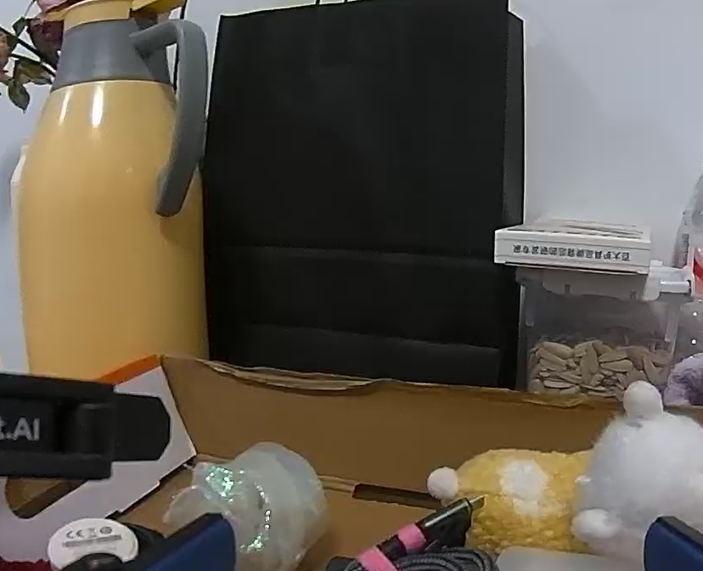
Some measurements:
### distance from camera to the plush toy at pixel (611, 481)?
a: 17.7 centimeters
b: 57.5 centimeters
c: 31.9 centimeters
d: 103.5 centimeters
a

### Give me the depth of the cardboard box at pixel (289, 392).
a: 133.8 centimeters
b: 18.2 centimeters
c: 35.4 centimeters
d: 68.8 centimeters
c

### Are the camera and point (508, 157) separated by more than 90 centimeters?
a: Yes
b: No
b

### Which object lies further away from the lens, point (499, 163) or point (99, 531)?
a: point (499, 163)
b: point (99, 531)
a

